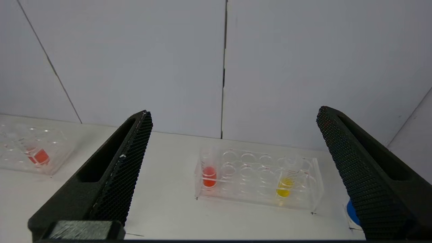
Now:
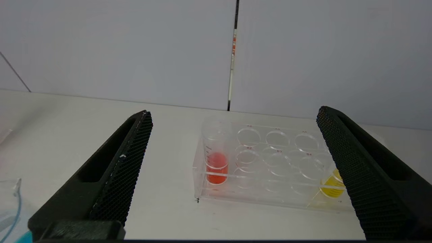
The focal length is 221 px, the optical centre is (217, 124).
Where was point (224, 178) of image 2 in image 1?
[214, 182]
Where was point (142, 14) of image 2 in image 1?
[164, 77]
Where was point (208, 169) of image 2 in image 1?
[202, 176]
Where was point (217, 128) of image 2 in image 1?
[210, 150]
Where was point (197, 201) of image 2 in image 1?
[196, 199]
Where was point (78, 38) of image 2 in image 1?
[121, 90]
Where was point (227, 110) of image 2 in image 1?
[220, 138]
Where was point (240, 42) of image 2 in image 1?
[226, 94]
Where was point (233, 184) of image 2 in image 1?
[220, 187]
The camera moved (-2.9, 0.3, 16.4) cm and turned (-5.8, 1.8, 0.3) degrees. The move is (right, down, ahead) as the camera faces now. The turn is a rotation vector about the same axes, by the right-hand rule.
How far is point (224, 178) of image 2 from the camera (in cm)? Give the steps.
In image 1: (214, 182)
Lens distortion: small
Corrected for the turn = (214, 182) rotated by (5.8, -1.8, -0.3) degrees = (207, 159)
Shift in y = 159 - 178 = -19 px
Pixels from centre = 159 - 124 = 35 px
Depth = (focal length · move down - pixels from centre · move ahead) / shift = (221 · 0.3 - 35 · 16.4) / (-19) = (66.3 - 574) / (-19) = -507.7 / (-19) = 26.7 cm
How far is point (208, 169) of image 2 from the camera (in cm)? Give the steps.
In image 1: (202, 176)
Lens distortion: small
Corrected for the turn = (202, 176) rotated by (5.8, -1.8, -0.3) degrees = (196, 153)
Shift in y = 153 - 169 = -16 px
Pixels from centre = 153 - 124 = 29 px
Depth = (focal length · move down - pixels from centre · move ahead) / shift = (221 · 0.3 - 29 · 16.4) / (-16) = (66.3 - 475.6) / (-16) = -409.3 / (-16) = 25.6 cm
